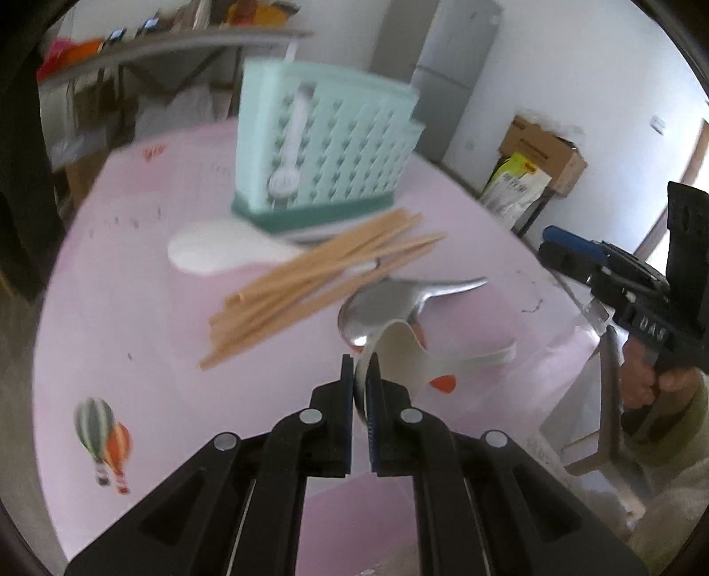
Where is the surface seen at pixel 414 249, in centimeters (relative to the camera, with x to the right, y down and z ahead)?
(5.6, -4.6, 25.2)

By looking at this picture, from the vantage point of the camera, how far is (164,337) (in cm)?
13.3

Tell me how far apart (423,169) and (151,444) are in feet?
1.640

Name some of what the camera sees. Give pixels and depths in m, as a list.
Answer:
- mint green utensil holder [324, 151]: 0.182 m
- white ceramic spoon [401, 350]: 0.146 m
- cardboard box [541, 151]: 1.060 m
- white rice paddle [213, 248]: 0.170 m
- metal spoon [381, 306]: 0.190 m
- pink table [155, 319]: 0.137 m

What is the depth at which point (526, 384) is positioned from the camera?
18.1 centimetres

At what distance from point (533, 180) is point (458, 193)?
1105 millimetres

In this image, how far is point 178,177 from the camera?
0.244 metres

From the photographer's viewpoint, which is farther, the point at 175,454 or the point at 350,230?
the point at 350,230

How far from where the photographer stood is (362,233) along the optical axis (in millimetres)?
230

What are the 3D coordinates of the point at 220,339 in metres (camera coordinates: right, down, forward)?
(-0.077, 0.023, 0.141)

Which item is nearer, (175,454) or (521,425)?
(175,454)

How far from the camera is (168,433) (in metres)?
0.101

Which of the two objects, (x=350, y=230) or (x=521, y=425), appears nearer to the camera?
(x=521, y=425)

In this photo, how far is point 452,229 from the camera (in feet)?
0.996

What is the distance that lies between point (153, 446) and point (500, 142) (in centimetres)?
218.4

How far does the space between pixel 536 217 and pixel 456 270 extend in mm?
1639

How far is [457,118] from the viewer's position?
1656mm

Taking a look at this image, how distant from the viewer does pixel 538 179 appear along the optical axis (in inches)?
41.85
